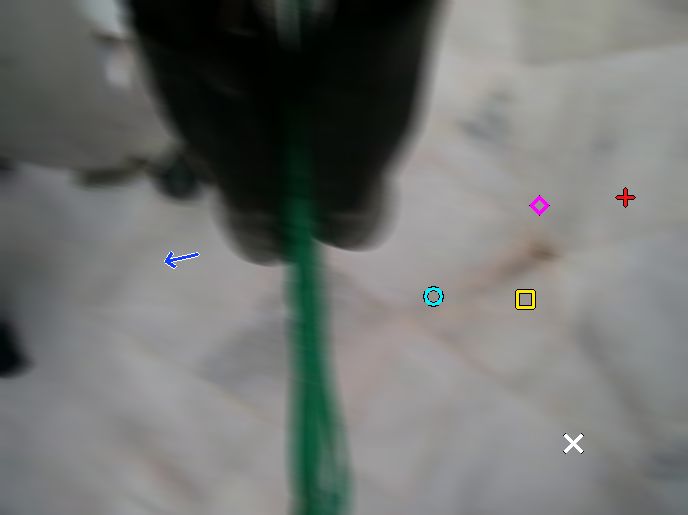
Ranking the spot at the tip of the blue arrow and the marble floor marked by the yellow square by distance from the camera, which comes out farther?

The marble floor marked by the yellow square.

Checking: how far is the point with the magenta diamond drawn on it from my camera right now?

739 mm.

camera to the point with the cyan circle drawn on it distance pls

707 mm.

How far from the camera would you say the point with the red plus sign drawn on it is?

789 mm.

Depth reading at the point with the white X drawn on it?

835 mm.

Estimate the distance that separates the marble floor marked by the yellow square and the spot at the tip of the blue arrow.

585 mm.

